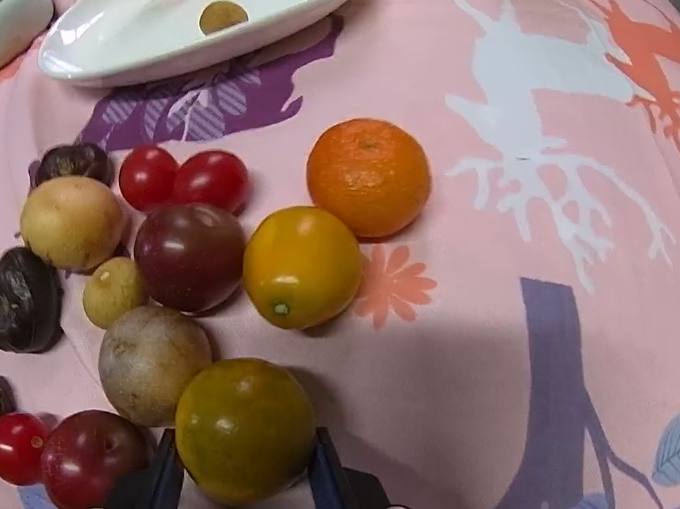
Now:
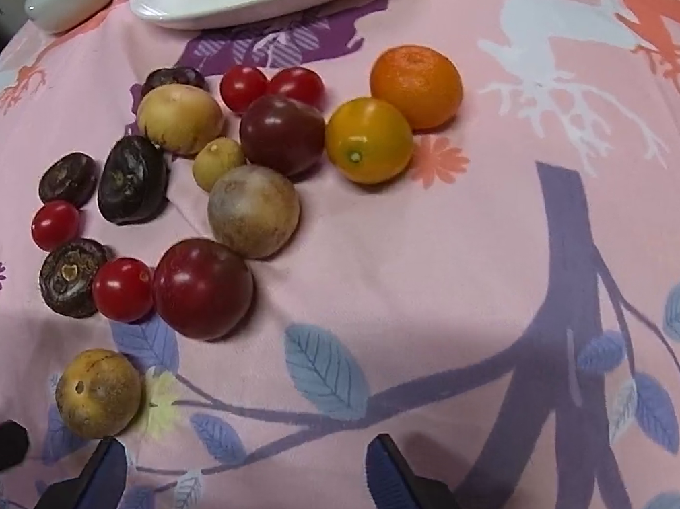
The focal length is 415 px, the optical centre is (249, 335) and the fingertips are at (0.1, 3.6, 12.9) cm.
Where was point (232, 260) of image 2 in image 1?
[128, 446]
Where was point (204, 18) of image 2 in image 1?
[115, 75]
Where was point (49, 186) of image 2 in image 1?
out of view
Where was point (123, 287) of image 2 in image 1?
[16, 452]
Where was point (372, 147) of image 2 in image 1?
[304, 295]
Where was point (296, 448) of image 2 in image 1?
out of view
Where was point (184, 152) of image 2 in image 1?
[77, 269]
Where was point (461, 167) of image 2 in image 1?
[424, 294]
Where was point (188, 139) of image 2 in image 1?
[78, 257]
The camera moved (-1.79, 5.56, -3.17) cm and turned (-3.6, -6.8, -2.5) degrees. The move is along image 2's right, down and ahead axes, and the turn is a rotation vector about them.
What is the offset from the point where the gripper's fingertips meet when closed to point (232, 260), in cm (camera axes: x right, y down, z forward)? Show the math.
Match in image 1: (128, 446)
Lens distortion: small
Without the rotation = (128, 446) rotated by (3.6, 6.8, 2.5) degrees = (177, 412)
Shift in y = 412 - 260 = 152 px
Pixels from centre = 412 - 335 = 77 px
Depth = (focal length * move down - pixels from centre * move ahead) / shift = (415 * 5.56 - 77 * (-3.17)) / 152 = (2307.4 - (-244.09)) / 152 = 2551.49 / 152 = 16.8 cm
Right of the camera = (x - centre x) * depth / focal length = (232 - 249) * 16.8 / 415 = -0.7 cm
Down from the camera = (y - centre y) * depth / focal length = (260 - 335) * 16.8 / 415 = -3.0 cm
Offset = (right, down, depth) - fingertips = (-0.7, -3.0, 16.8) - (0.1, 3.6, 12.9) = (-0.8, -6.6, 3.9) cm
Would closing now pinch that exact spot? no
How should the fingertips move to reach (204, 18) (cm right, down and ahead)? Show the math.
Match in image 1: (115, 75)
Lens distortion: too large to triangulate
Depth by eye: about 21.6 cm
Right of the camera: about -3.0 cm
Down from the camera: about -21.3 cm
Offset = (right, down, depth) - fingertips = (-3.0, -21.3, 21.6) - (0.1, 3.6, 12.9) = (-3.1, -24.9, 8.7) cm
Would closing now pinch that exact spot? no
